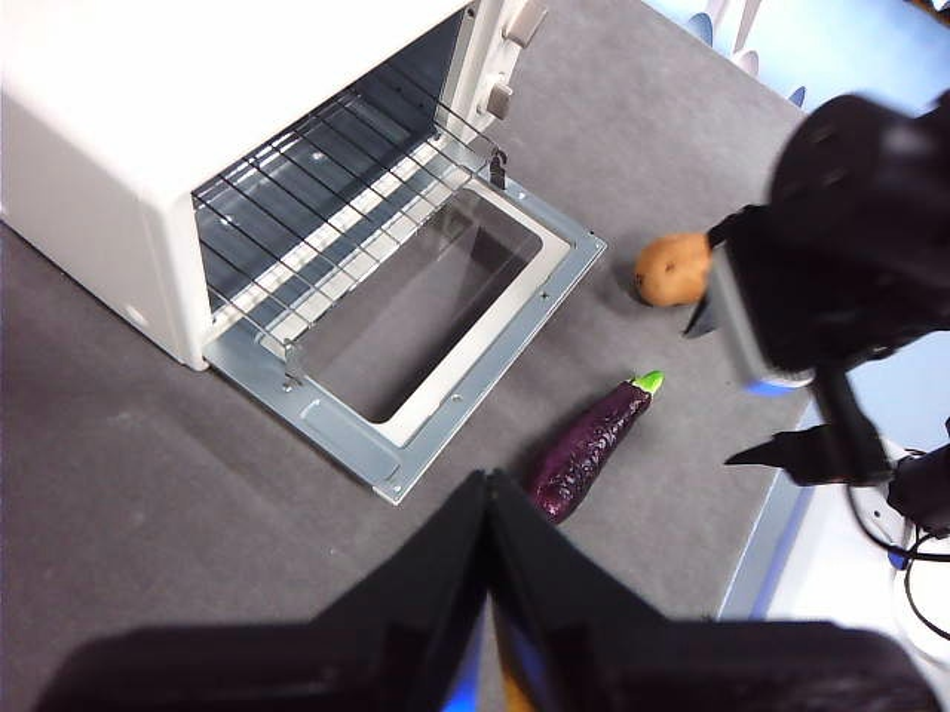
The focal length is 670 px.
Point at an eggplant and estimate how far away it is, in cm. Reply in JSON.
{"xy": [590, 447], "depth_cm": 49.2}
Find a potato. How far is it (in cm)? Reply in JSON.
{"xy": [671, 267], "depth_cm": 57.7}
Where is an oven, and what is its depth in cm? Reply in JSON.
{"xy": [150, 134], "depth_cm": 31.1}
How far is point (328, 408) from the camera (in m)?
0.441
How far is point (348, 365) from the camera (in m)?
0.508
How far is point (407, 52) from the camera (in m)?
0.532
